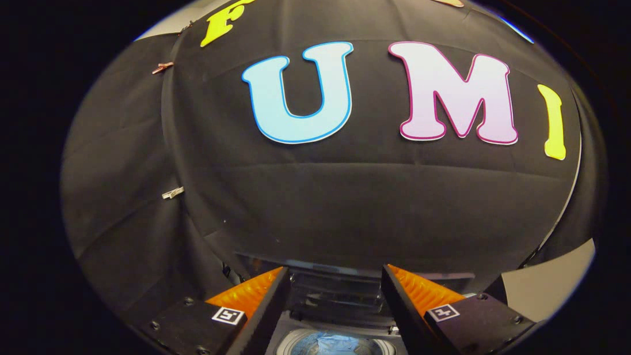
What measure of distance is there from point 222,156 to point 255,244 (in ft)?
1.418

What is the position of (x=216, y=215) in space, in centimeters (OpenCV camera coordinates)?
(-44.6, 18.2, 74.1)

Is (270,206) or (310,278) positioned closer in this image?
(310,278)

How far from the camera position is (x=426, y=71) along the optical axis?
0.314 metres

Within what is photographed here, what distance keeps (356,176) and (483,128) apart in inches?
14.63

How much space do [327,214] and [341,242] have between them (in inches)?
5.16

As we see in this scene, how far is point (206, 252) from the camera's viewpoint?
82.3 cm

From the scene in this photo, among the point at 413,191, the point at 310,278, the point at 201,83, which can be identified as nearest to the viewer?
the point at 310,278

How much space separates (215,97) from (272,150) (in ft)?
1.074

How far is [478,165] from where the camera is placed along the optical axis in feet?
1.131

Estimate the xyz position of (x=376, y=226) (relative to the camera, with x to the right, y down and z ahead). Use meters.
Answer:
(0.177, 0.163, 0.510)

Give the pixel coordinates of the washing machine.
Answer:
(285, 338)

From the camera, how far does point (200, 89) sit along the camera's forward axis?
53.7cm

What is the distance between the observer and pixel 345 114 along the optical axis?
0.428 metres

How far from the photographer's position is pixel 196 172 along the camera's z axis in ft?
2.244

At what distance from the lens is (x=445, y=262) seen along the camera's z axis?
47.2cm

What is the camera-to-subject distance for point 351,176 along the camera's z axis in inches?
18.93

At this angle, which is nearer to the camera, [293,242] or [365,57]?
[365,57]
